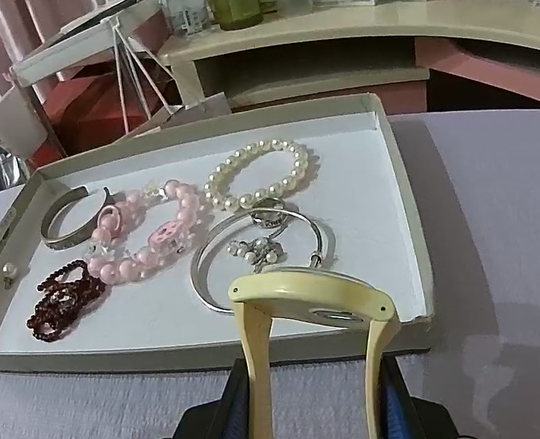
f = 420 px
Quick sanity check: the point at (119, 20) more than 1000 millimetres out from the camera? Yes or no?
no
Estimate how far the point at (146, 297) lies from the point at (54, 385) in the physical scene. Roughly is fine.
~74 millimetres
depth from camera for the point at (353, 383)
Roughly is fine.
~163 millimetres
